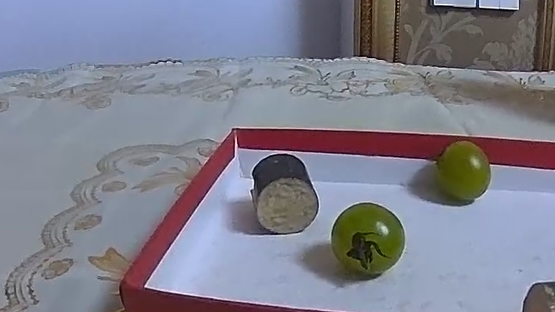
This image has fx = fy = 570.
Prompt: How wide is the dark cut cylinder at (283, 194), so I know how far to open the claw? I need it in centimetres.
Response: About 3.2 cm across.

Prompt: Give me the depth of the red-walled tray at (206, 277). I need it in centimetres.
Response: That's 27.3 cm.

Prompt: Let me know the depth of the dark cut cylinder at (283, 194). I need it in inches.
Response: It's roughly 11.8 in from the lens.

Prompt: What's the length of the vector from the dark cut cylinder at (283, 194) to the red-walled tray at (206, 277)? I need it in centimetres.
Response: 6.1 cm

